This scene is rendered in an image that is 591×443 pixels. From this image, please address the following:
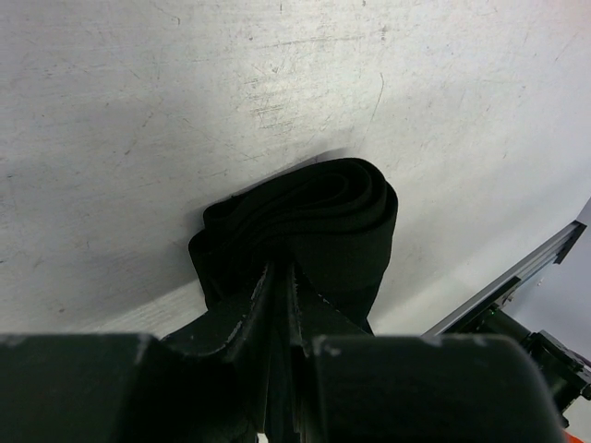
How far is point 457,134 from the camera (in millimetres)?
211

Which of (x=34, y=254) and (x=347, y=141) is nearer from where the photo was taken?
(x=34, y=254)

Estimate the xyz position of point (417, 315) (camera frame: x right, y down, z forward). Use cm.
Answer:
(12.3, 8.8, 35.7)

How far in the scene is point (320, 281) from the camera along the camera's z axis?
6.54 inches

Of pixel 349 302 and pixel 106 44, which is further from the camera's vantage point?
pixel 349 302

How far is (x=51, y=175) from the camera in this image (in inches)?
3.71

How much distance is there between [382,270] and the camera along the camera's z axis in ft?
0.602

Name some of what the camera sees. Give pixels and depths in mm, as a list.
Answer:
- scuffed white table (138, 111): 99 mm
- underwear (323, 217): 149 mm

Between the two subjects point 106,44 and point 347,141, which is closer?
point 106,44

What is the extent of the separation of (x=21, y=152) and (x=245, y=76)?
0.209 feet

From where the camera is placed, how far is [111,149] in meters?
0.100

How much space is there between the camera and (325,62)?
0.127m

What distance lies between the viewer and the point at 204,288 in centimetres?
14.5

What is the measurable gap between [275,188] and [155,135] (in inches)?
2.00

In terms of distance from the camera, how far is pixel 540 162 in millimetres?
330

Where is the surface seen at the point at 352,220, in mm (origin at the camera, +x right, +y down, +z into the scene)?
(25, -2, 153)

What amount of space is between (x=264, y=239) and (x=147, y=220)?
0.044m

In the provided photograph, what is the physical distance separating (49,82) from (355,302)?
152 mm
